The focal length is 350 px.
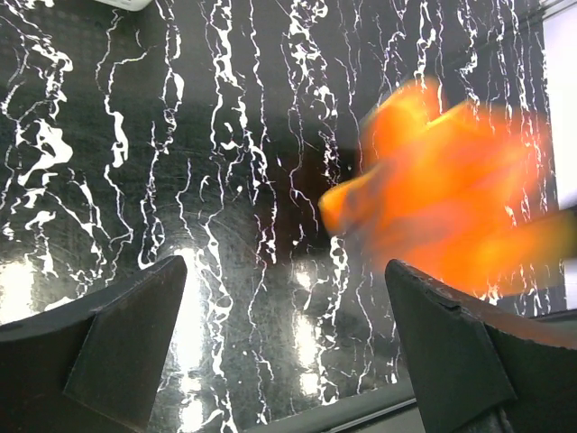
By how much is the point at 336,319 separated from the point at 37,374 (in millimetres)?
398

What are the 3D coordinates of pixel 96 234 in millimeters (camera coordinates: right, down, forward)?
(-174, 14, 314)

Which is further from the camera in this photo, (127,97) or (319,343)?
(319,343)

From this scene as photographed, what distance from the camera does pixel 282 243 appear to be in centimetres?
40.4

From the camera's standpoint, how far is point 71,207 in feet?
1.003

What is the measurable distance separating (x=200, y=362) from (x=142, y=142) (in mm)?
224

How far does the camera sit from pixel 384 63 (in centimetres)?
50.1

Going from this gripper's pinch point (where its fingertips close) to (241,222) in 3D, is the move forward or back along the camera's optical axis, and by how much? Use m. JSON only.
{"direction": "forward", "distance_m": 0.232}

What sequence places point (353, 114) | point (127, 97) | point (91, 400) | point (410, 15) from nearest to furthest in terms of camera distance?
point (91, 400) → point (127, 97) → point (353, 114) → point (410, 15)

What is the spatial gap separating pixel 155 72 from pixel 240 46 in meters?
0.103

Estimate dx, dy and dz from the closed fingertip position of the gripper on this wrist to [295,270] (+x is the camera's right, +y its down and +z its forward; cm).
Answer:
(0.8, 3.9, 26.1)

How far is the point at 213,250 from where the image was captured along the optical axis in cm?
36.5

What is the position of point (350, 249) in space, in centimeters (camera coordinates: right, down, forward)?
(7.7, 3.8, 45.0)

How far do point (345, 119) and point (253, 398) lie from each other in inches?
13.87

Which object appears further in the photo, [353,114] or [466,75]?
[466,75]

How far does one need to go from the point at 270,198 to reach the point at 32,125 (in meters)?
0.230

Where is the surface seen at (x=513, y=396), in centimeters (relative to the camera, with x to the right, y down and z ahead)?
(4.3, 3.4, 6.6)

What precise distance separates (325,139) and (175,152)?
18.7cm

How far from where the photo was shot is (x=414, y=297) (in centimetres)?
11.7

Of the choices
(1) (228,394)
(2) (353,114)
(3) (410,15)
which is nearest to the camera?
(1) (228,394)

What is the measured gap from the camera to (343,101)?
18.08 inches

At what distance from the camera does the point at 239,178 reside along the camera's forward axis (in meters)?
0.383

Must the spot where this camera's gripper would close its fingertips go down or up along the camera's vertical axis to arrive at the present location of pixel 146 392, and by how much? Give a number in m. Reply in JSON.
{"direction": "down", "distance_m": 0.035}

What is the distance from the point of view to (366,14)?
1.607 ft

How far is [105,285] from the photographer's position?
31.5 centimetres

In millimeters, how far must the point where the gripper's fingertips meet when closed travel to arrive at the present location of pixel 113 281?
235

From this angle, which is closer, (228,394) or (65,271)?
(65,271)
